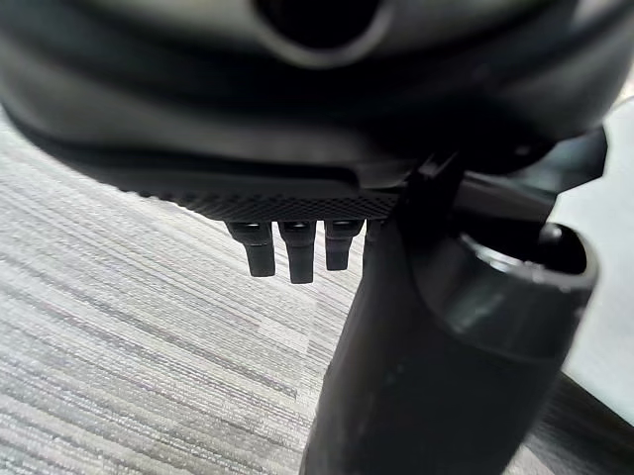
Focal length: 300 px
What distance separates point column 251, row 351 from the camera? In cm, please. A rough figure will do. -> Its depth is about 40 centimetres.
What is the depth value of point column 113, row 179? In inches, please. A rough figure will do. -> Looks like 2 inches.
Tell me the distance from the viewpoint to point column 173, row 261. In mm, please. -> Point column 173, row 261 sits about 452 millimetres away.
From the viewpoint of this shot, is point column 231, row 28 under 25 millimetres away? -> no
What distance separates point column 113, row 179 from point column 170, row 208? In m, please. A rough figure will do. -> Just about 0.57 metres.
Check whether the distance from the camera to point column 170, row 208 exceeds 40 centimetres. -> yes
